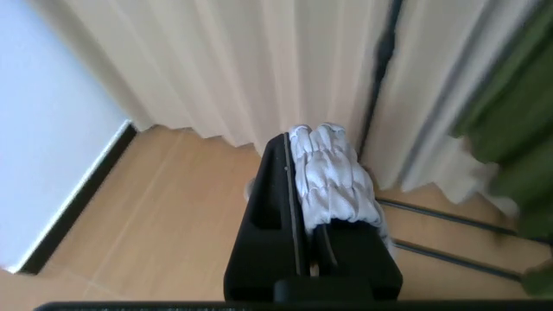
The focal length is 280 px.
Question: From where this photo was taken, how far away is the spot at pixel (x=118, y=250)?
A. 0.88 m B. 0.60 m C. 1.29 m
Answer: C.

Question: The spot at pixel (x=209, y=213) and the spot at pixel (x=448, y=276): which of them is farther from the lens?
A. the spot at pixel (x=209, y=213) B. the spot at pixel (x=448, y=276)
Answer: A.

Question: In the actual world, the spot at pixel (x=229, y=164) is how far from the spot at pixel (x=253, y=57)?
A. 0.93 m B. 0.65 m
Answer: B.

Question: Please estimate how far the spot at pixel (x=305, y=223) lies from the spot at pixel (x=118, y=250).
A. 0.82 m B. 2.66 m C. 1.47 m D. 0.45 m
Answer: C.

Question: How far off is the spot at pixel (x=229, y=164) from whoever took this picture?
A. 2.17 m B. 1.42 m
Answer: B.

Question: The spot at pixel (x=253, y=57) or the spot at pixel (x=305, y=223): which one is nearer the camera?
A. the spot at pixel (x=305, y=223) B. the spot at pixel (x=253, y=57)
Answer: A.

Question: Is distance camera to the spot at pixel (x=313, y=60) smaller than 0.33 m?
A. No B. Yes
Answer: A.

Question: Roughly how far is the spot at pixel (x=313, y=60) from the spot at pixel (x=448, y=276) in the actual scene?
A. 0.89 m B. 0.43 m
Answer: A.

